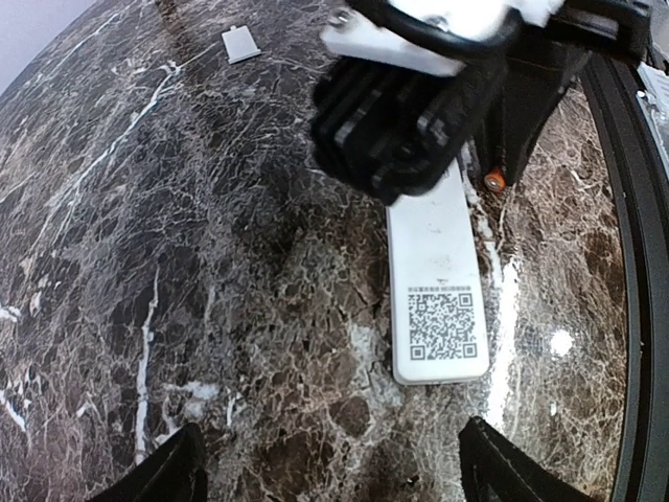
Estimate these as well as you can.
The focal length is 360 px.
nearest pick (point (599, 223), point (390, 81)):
point (390, 81)
